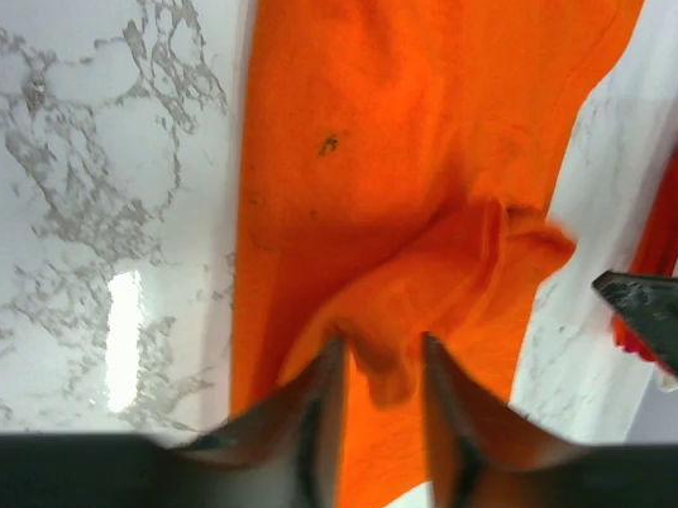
[request] From the fingertips, how far forward (along the gripper axis) is the orange cloth at column 414, row 102?
1) 4 cm
2) 10 cm
3) 6 cm
4) 2 cm
[reply] 2)
[request] Within 4.2 cm, is the end effector aimed at the orange cloth at column 414, row 102?
1) No
2) Yes
[reply] 2)
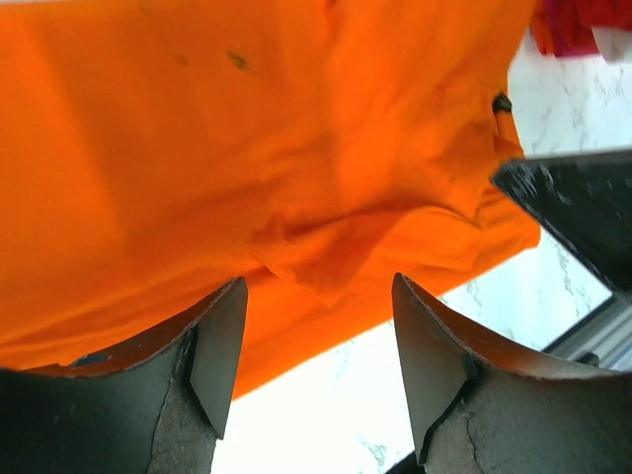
[request] From the fingertips, how far forward (along the gripper axis) is the orange cloth at column 306, row 147?
1) 5 cm
2) 9 cm
[reply] 2)
